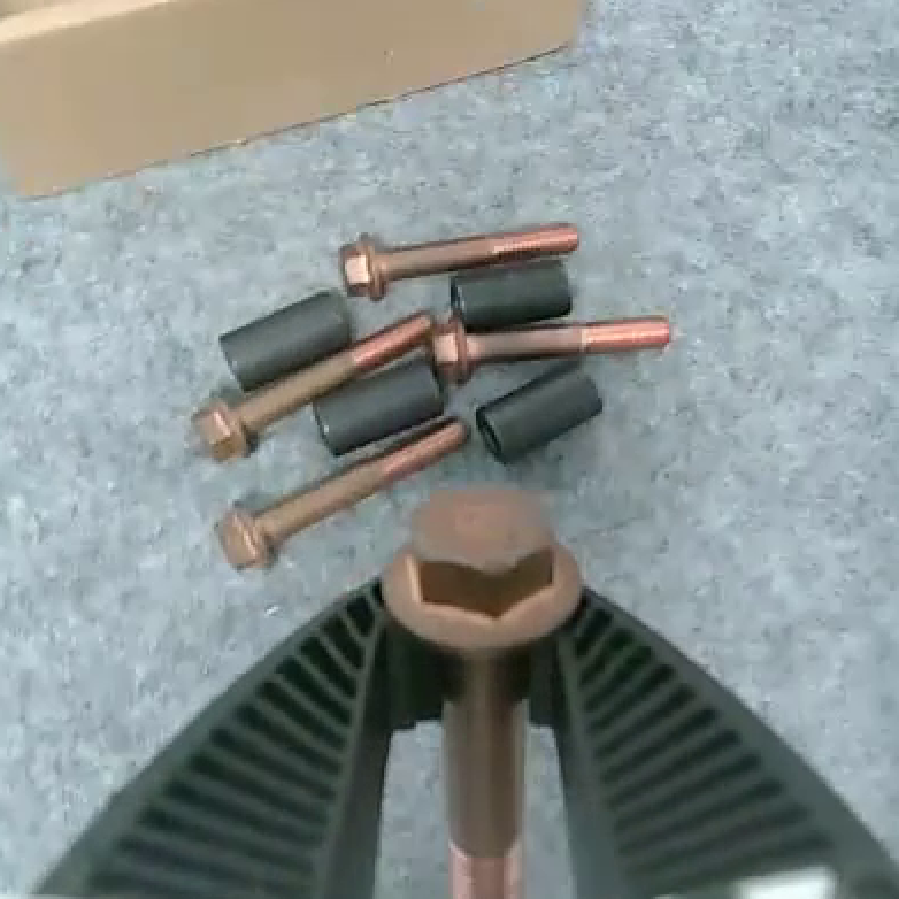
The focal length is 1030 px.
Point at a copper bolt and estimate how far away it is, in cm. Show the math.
Pixel: (226, 426)
Edge pixels: (203, 440), (426, 341)
Apparent span = sqrt((426 - 203)**2 + (440 - 341)**2) = 244 px
True span ~ 7.0 cm
Distance from the camera = focal length * true span / apparent span = 1030 * 7.0 / 244 = 29.5 cm
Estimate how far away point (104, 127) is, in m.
0.30
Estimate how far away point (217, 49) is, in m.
0.29
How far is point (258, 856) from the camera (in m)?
0.08
